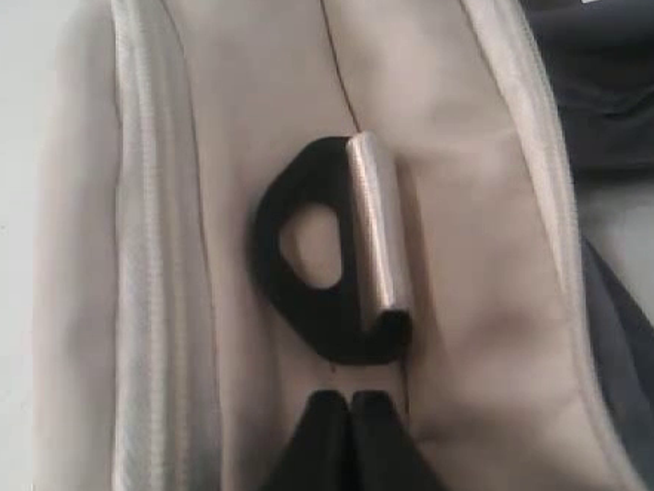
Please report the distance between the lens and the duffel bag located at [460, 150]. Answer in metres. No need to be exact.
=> About 0.17 metres from the camera.
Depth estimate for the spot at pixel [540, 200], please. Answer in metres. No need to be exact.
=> Maybe 0.16 metres.
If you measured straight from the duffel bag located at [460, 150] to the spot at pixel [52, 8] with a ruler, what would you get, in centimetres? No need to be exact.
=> Estimated: 55 centimetres.
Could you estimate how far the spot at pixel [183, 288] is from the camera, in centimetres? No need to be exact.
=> 13 centimetres from the camera.
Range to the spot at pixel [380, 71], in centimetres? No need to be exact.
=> Roughly 19 centimetres.
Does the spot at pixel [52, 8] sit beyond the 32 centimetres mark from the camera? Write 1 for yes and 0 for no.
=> 1
